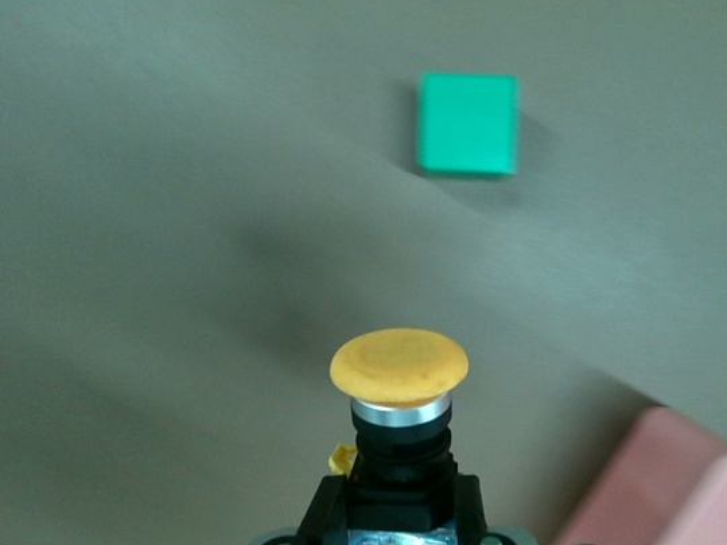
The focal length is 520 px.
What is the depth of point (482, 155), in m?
0.269
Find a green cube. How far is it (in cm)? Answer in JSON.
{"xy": [467, 112], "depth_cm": 26.5}
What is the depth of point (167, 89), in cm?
31.4
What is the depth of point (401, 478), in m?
0.145
